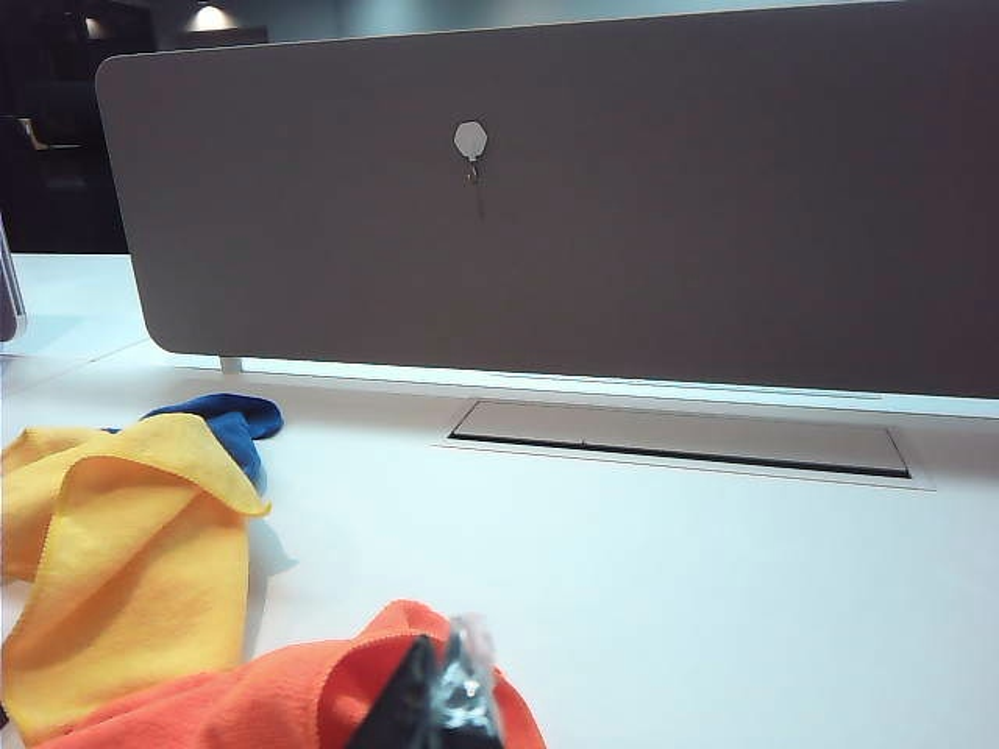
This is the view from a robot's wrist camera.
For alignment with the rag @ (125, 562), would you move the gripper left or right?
left
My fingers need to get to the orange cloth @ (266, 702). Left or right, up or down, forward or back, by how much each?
left by 8.1 centimetres, then down by 15.6 centimetres, then forward by 9.4 centimetres
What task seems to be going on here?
Picking up or handling cloths
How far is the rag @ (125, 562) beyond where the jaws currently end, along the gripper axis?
19.4 centimetres
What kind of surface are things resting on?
They are on a smooth white desk.
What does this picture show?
Yellow, blue and orange-red cloths lie on a white desk in front of a dark grey divider panel with a small hook on it, with part of a gripper at the bottom edge.
